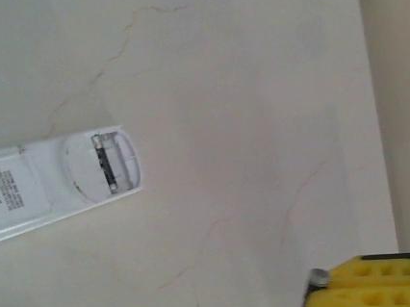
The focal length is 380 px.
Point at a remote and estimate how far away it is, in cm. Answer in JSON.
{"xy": [30, 190], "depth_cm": 24.0}
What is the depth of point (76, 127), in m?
0.28
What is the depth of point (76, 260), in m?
0.27
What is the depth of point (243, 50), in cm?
43.4
